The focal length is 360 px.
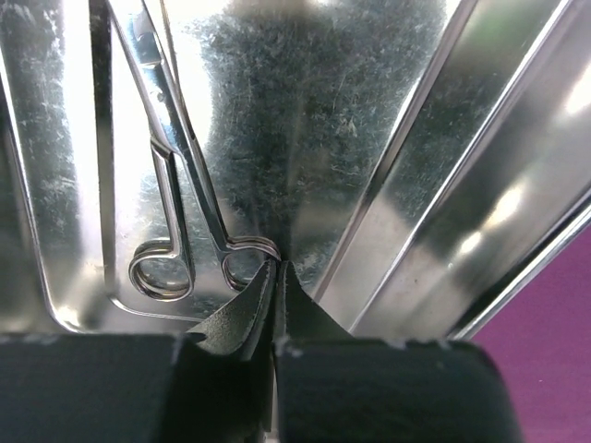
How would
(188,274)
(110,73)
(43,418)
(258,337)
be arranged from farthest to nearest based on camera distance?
(188,274), (110,73), (258,337), (43,418)

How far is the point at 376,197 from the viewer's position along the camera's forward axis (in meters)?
0.130

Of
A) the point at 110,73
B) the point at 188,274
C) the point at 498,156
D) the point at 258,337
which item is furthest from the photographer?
the point at 188,274

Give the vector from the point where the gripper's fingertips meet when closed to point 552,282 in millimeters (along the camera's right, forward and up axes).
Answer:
(127, 20, -10)

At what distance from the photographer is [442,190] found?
0.425 ft

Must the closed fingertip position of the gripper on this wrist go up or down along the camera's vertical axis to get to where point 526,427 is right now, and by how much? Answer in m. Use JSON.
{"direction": "down", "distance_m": 0.140}

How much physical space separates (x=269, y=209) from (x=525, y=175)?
0.089m

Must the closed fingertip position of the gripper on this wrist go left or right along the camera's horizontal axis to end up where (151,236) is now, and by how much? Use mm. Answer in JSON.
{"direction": "left", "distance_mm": 48}

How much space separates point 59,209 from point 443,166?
0.134 metres

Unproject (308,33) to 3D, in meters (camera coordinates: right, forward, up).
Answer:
(0.004, 0.095, 0.051)

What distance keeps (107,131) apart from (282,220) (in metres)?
0.063

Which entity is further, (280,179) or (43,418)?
(280,179)

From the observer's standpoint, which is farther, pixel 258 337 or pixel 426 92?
pixel 426 92

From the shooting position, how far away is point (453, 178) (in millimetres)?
127

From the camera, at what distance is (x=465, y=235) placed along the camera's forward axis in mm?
137

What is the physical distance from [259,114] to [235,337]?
0.215ft

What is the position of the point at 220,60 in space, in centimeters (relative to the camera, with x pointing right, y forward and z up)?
(-2.0, 9.8, 4.5)

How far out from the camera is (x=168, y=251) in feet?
0.455

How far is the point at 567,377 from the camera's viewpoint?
0.231 metres

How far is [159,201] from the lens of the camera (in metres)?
0.126

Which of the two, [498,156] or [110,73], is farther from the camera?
[498,156]

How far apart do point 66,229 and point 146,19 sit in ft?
0.267

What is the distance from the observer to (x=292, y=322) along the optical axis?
84 millimetres

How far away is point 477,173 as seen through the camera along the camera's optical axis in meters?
0.125

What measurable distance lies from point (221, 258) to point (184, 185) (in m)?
0.033

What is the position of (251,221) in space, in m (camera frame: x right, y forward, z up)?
(-0.015, 0.132, 0.001)

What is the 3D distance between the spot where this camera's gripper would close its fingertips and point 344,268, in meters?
0.026
